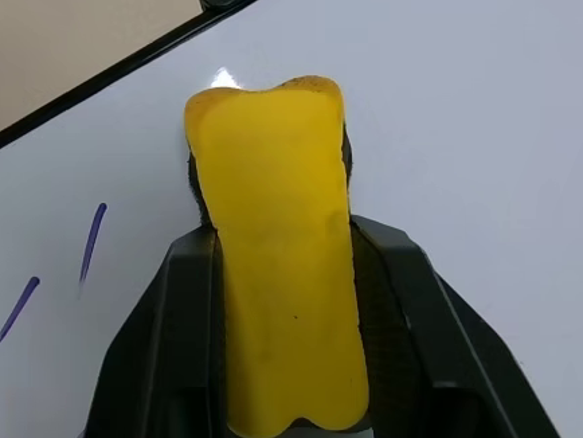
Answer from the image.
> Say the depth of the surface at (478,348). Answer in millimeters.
Seen from the camera, the surface at (478,348) lies at a depth of 70 millimeters.
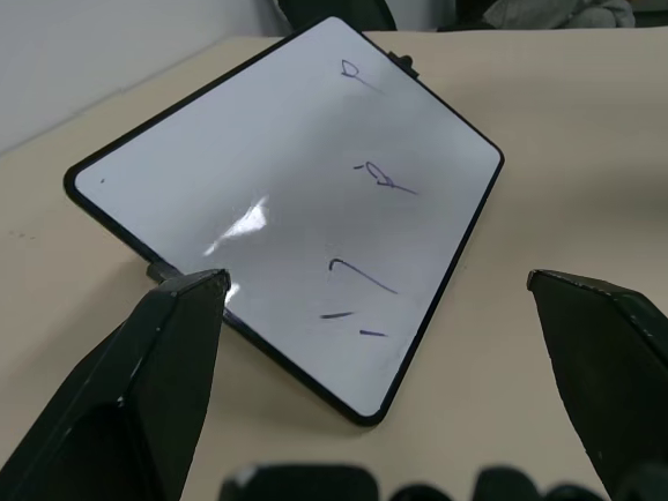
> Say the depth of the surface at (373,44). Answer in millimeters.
Seen from the camera, the surface at (373,44) lies at a depth of 379 millimeters.
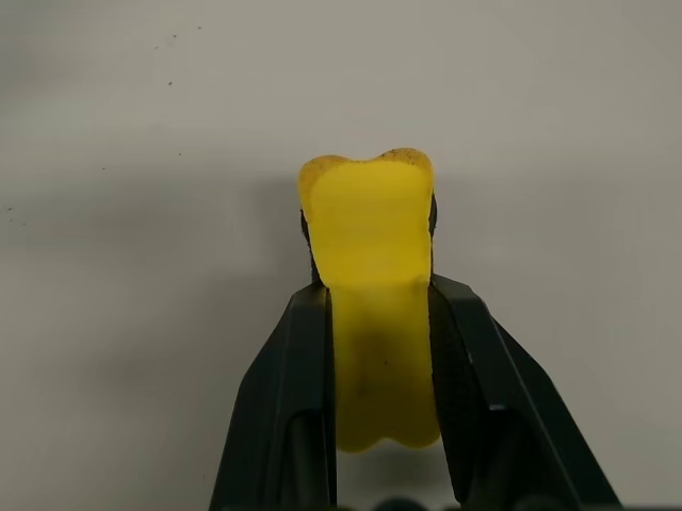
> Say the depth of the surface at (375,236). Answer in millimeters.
Seen from the camera, the surface at (375,236) lies at a depth of 94 millimeters.
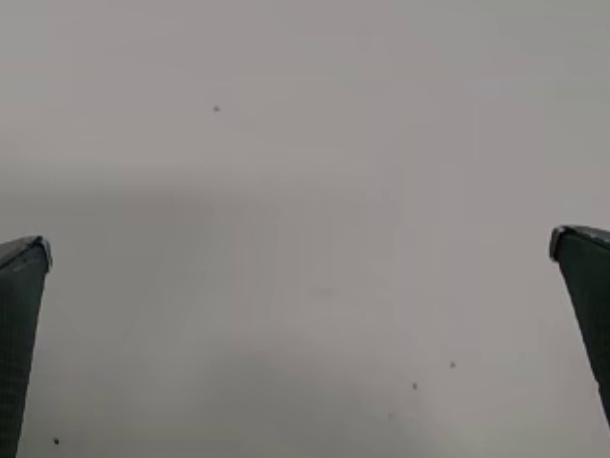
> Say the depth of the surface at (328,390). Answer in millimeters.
Seen from the camera, the surface at (328,390) lies at a depth of 158 millimeters.
